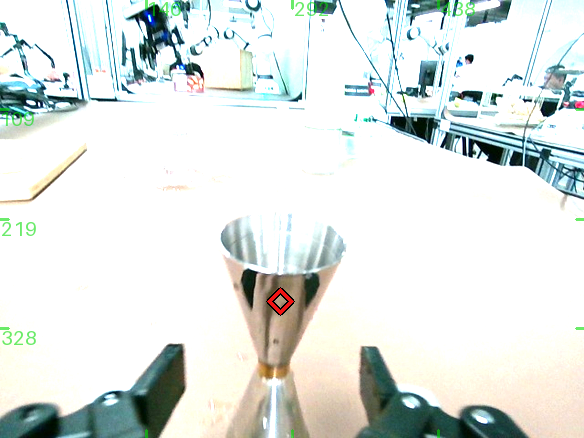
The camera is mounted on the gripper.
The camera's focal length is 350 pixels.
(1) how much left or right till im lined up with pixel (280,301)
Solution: Right by 0.006 m
